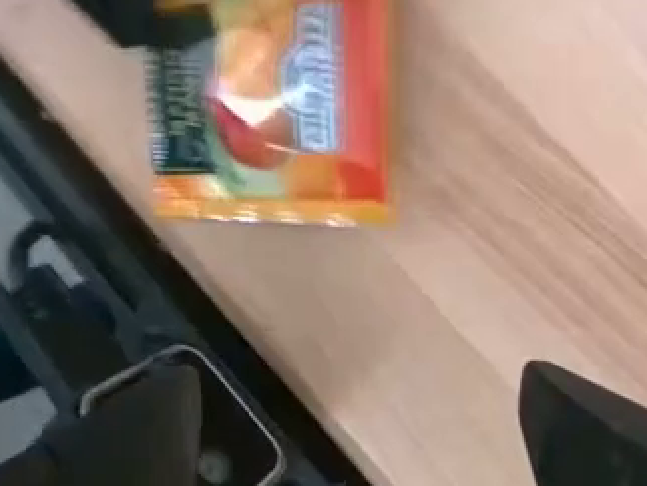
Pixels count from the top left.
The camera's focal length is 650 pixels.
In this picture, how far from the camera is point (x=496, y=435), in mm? 162 mm
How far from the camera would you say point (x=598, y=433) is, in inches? 3.2 in
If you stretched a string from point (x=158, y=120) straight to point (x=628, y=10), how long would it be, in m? 0.117 m
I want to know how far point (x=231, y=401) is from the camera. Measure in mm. 170 mm
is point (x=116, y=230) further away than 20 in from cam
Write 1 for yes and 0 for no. 0
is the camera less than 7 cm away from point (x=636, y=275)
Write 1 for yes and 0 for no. 0
